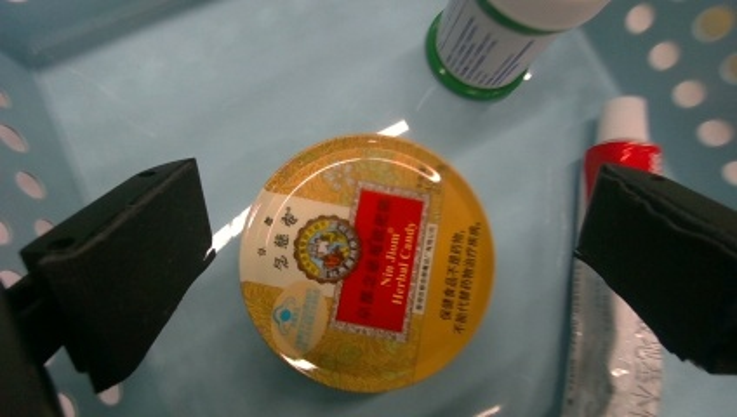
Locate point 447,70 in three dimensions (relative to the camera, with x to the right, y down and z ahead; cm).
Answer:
(2.8, -4.9, 13.2)

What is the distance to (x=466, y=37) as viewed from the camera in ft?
0.373

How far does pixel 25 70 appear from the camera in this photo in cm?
12.6

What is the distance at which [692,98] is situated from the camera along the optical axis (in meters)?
0.121

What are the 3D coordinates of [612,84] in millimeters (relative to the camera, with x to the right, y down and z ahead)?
(93, -48, 143)

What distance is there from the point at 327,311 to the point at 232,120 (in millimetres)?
75

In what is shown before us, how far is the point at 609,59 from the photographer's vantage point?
0.141 m

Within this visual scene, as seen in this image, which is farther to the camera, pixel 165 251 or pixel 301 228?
pixel 301 228

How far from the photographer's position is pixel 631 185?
7.2 cm

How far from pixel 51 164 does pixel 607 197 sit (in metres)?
0.154

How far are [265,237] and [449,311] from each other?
54 millimetres

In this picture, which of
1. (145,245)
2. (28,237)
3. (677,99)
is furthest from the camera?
(677,99)

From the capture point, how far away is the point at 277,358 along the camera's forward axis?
0.119 meters

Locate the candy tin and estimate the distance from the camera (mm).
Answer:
[367,263], 103 mm

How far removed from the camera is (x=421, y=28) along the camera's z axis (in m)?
0.141

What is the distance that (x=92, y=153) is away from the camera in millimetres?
126

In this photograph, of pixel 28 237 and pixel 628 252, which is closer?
pixel 628 252

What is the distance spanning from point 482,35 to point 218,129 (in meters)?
0.090
